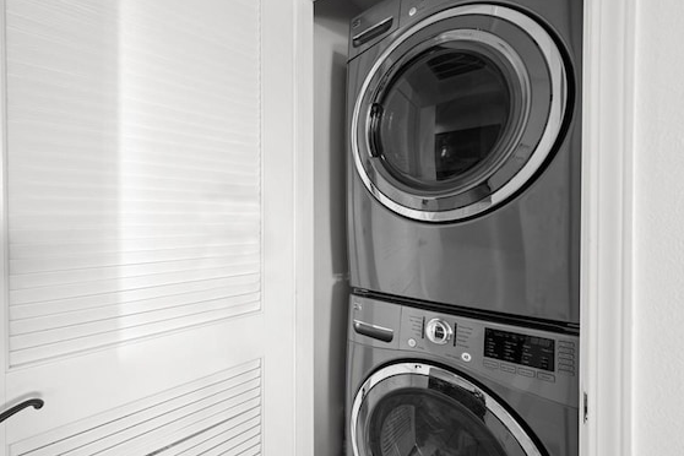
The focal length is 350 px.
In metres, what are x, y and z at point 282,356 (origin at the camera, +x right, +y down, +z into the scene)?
(-0.21, 0.44, 1.20)

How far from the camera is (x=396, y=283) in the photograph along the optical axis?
44.3 inches

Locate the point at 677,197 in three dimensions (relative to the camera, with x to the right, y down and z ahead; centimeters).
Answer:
(50, -5, 56)

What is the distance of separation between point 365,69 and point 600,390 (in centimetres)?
106

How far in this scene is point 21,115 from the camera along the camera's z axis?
25.5 inches

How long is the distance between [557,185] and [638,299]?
0.32 m

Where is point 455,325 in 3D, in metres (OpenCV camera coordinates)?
(0.31, 0.27, 1.00)

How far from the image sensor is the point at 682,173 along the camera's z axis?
0.55 metres

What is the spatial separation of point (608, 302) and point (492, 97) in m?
0.59

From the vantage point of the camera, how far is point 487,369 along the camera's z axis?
37.2 inches

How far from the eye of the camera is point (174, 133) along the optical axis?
882 millimetres

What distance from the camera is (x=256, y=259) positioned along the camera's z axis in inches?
43.2

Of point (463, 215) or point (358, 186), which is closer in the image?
point (463, 215)

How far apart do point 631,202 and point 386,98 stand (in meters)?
0.74

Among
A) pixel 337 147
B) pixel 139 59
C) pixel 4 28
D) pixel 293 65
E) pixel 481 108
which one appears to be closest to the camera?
pixel 4 28

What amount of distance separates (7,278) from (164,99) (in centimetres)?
52

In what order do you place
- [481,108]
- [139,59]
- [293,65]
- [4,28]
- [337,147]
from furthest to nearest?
[337,147], [293,65], [481,108], [139,59], [4,28]

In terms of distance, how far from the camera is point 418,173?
110 cm

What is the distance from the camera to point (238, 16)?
1.01 metres

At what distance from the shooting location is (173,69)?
0.87 meters

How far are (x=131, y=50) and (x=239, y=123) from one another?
1.06 feet

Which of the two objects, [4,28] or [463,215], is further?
[463,215]

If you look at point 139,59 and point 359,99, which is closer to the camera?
point 139,59
